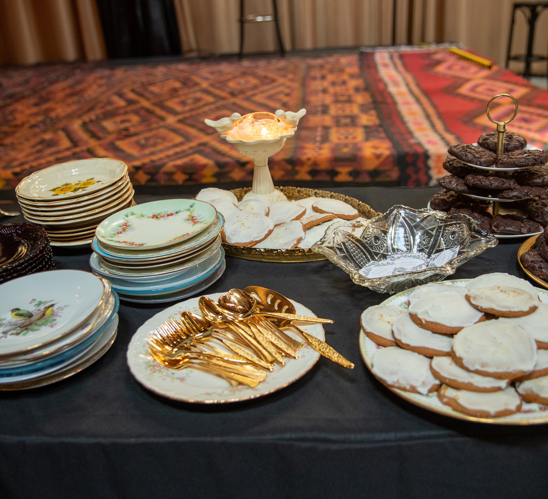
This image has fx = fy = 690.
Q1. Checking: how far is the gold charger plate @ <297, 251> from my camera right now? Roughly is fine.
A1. about 111cm

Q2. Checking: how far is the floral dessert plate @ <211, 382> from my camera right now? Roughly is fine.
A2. about 87cm

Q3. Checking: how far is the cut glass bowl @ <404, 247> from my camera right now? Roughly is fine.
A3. about 111cm

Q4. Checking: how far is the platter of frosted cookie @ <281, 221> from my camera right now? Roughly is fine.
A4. about 121cm

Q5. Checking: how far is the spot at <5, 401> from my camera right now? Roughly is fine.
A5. about 89cm

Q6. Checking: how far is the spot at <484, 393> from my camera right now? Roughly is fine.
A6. about 80cm

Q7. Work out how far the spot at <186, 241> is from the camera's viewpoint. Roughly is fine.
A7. about 106cm

